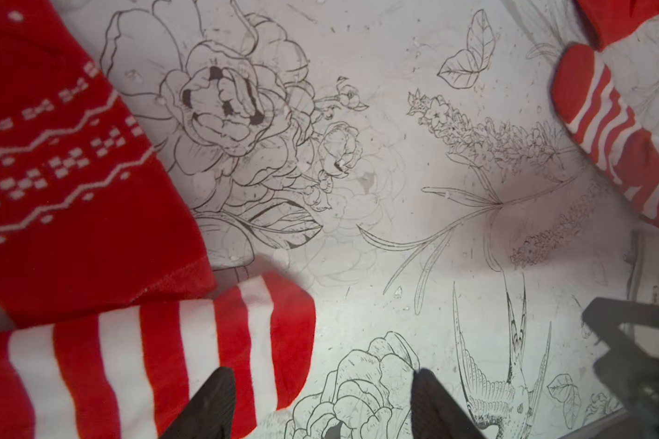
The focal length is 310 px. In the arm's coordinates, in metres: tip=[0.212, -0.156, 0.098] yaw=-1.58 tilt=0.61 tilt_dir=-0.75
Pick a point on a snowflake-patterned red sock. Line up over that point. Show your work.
Snowflake-patterned red sock: at (14, 152)
Where the gripper would land: (265, 309)
Error right in the picture ≈ -0.100 m
Error up in the picture ≈ 0.072 m
Picture right, in the arm's axes = (cos(yaw), sin(yaw)) = (cos(-1.58), sin(-1.58)) = (-0.009, -1.000)
Picture up, in the arm's axes = (-sin(yaw), cos(yaw)) = (1.000, -0.009)
Move = error right * picture right + error up * picture up = -0.100 * (-0.009, -1.000) + 0.072 * (1.000, -0.009) = (0.073, 0.099) m
Goal = tip + move = (0.212, -0.156) + (0.073, 0.099) = (0.285, -0.057) m
Distance to move = sqrt(0.073^2 + 0.099^2) = 0.123 m
Lined up already (within 0.02 m)? 0.123 >= 0.02, so no
